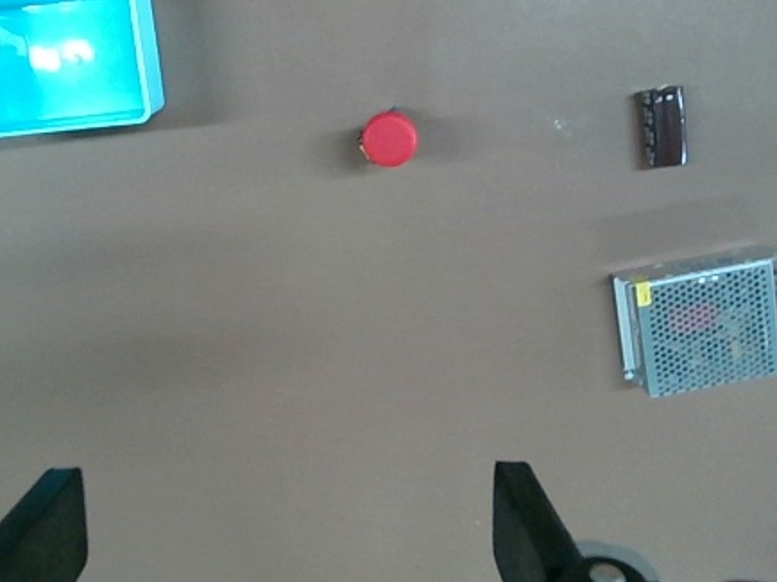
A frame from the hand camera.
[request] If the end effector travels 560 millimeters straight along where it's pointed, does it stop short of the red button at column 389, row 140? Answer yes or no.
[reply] No.
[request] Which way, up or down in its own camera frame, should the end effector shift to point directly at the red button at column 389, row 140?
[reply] It's up.
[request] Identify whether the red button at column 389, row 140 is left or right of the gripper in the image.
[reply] Right, judging by the image.
